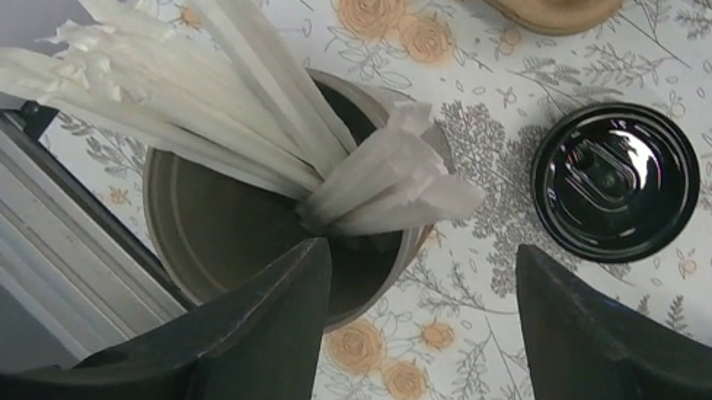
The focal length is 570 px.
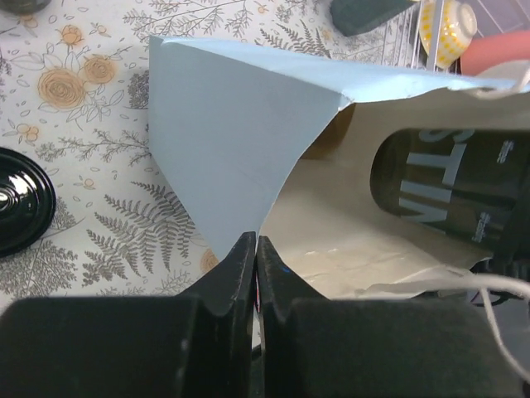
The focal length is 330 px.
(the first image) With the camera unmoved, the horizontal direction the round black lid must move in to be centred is left.
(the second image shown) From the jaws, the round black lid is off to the left as seen in the photo.
